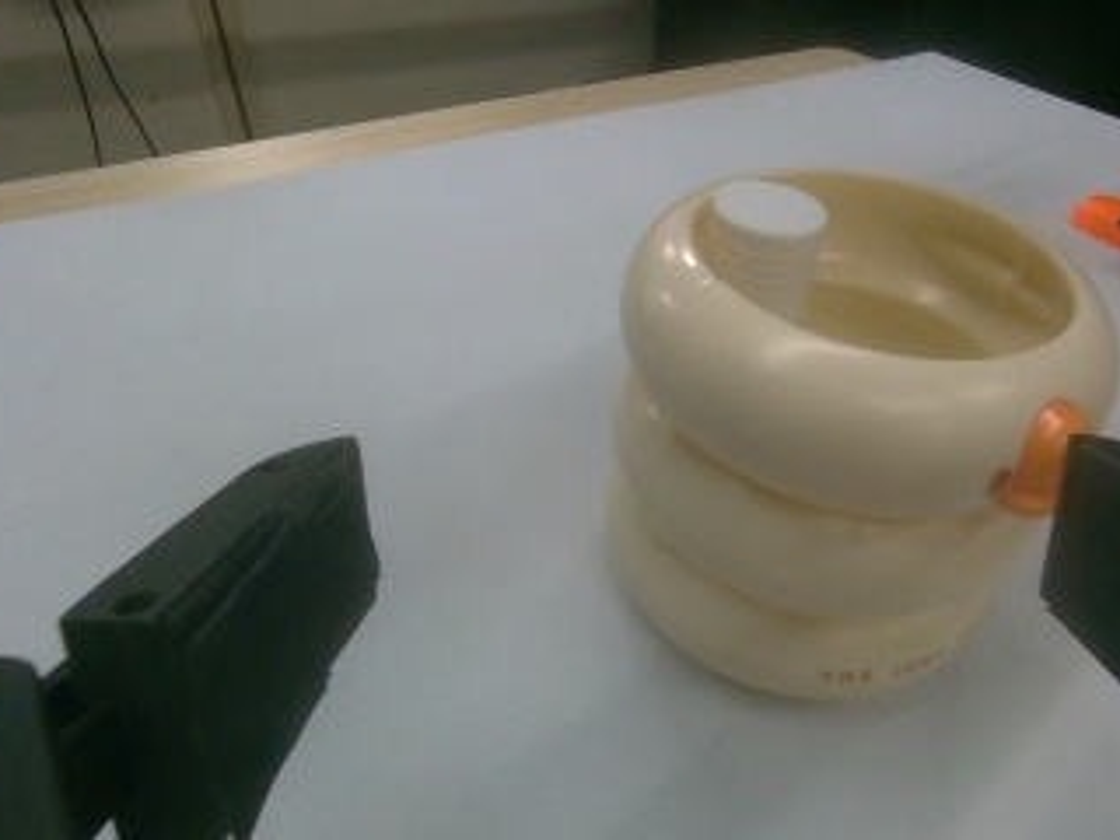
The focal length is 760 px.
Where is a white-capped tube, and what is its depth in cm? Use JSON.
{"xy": [768, 239], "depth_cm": 16.1}
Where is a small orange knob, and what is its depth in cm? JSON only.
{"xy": [1041, 460], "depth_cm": 12.8}
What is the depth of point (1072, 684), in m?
0.197
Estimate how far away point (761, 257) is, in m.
0.163
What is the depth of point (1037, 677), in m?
0.198
